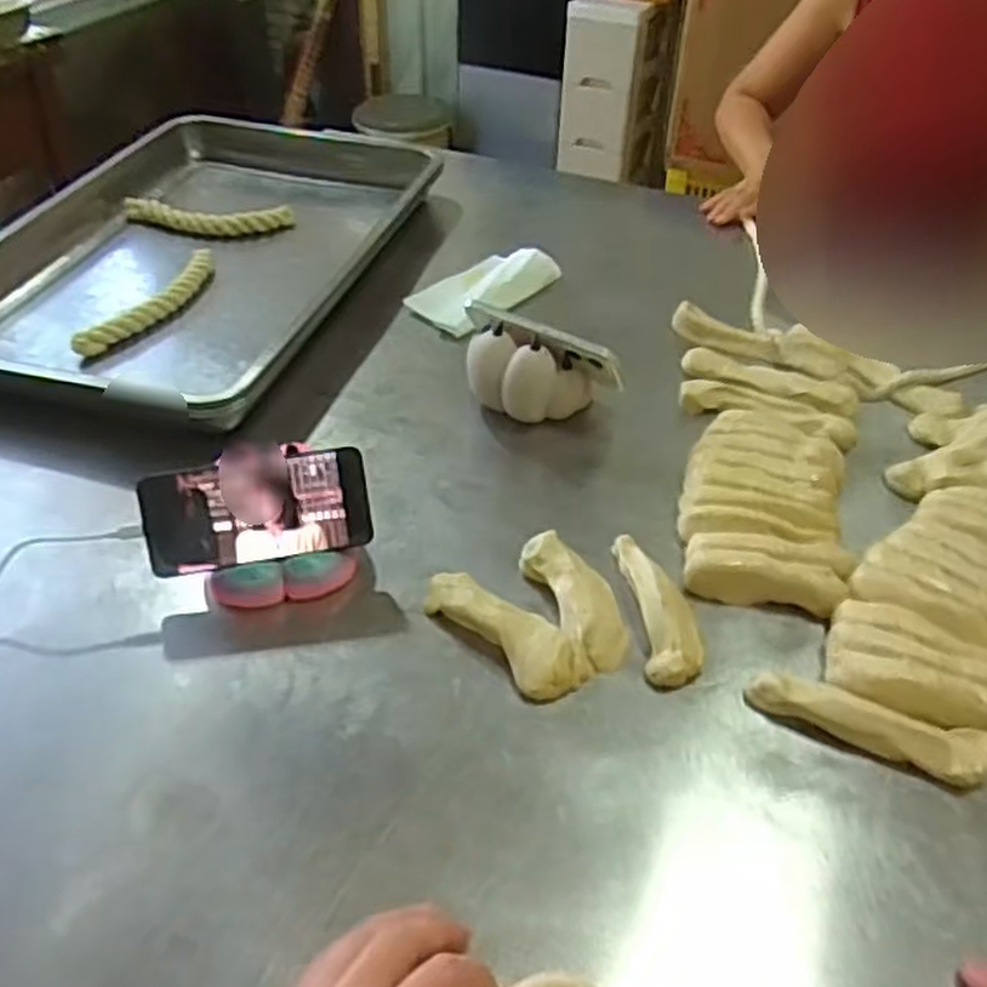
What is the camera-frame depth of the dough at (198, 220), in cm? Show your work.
Edge pixels: (125, 215), (294, 225)
True size across the view ~ 21.9 cm
Size in pixels = sqrt((294 - 125)**2 + (225 - 215)**2) = 169 px
Focal length ~ 870 px
Distance from the camera = focal length * true size / size in pixels = 870 * 21.9 / 169 = 112.7 cm
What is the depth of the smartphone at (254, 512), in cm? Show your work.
Edge pixels: (140, 522), (367, 487)
True size across the view ~ 17.4 cm
Size in pixels = sqrt((367 - 140)**2 + (522 - 487)**2) = 230 px
Distance from the camera = focal length * true size / size in pixels = 870 * 17.4 / 230 = 65.8 cm
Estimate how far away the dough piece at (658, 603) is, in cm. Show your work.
Edge pixels: (629, 535), (671, 689)
True size across the view ~ 11.9 cm
Size in pixels = sqrt((671 - 629)**2 + (689 - 535)**2) = 160 px
Distance from the camera = focal length * true size / size in pixels = 870 * 11.9 / 160 = 64.7 cm
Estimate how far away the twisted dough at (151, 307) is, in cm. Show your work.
Edge pixels: (78, 356), (214, 263)
True size across the view ~ 18.2 cm
Size in pixels = sqrt((214 - 78)**2 + (356 - 263)**2) = 165 px
Distance from the camera = focal length * true size / size in pixels = 870 * 18.2 / 165 = 96.0 cm
